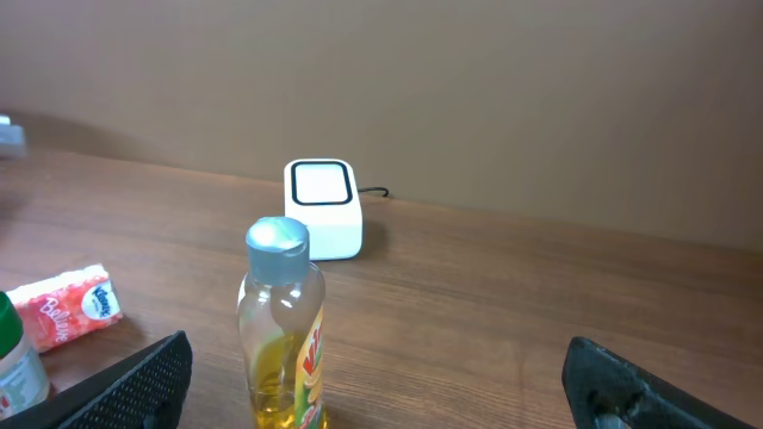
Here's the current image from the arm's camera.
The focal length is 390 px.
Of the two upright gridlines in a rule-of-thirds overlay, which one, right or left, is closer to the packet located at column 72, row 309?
left
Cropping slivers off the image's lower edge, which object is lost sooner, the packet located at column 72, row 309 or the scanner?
the packet
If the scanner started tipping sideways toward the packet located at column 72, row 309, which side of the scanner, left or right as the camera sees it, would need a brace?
left
